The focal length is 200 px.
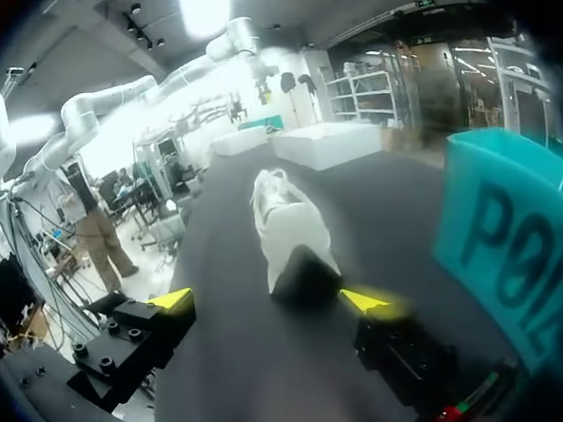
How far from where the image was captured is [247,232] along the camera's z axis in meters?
0.393

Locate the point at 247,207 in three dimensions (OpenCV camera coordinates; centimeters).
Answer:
(-8.4, -0.8, 49.7)

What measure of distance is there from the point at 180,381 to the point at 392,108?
13.193ft

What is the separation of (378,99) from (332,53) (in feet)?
7.920

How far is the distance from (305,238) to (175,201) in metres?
2.184

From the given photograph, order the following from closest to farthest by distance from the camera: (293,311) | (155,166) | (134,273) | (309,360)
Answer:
1. (309,360)
2. (293,311)
3. (134,273)
4. (155,166)

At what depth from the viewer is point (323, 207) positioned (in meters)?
0.403

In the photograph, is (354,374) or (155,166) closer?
(354,374)

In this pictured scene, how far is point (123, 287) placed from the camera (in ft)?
4.956

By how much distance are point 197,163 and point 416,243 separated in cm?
451.2

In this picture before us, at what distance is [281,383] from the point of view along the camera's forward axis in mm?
136

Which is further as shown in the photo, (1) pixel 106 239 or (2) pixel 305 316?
(1) pixel 106 239

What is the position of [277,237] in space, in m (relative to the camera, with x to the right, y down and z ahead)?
(-0.004, 0.026, 0.195)

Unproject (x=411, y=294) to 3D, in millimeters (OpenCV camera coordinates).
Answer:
(152, 93, 182)

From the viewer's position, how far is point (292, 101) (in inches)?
176.40

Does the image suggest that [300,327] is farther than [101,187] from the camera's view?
No

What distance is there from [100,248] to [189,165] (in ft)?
9.146

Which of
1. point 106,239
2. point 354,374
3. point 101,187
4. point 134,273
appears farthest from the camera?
point 101,187

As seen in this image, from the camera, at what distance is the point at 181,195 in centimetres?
236.6

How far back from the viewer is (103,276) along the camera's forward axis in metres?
1.302

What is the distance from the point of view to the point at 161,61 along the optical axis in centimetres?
283.8

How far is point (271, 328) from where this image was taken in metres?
0.197

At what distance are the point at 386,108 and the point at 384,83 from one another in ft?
1.698
